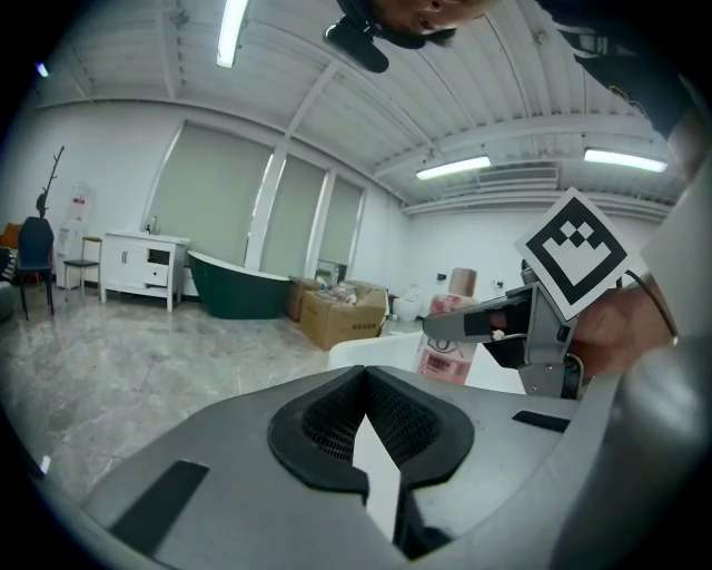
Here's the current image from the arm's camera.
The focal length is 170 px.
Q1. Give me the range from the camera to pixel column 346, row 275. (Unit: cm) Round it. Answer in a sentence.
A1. Pixel column 346, row 275 lies at roughly 325 cm from the camera.

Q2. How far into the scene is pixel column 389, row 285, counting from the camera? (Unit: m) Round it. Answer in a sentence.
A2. Seen from the camera, pixel column 389, row 285 lies at a depth of 3.86 m.

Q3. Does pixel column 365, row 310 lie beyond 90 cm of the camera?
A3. Yep.

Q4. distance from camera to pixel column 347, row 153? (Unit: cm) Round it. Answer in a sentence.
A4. From the viewpoint of this photo, pixel column 347, row 153 is 246 cm away.

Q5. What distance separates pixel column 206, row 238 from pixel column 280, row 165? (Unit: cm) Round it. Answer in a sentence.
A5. The distance from pixel column 206, row 238 to pixel column 280, row 165 is 153 cm.

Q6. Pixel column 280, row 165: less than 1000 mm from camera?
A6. Nope.

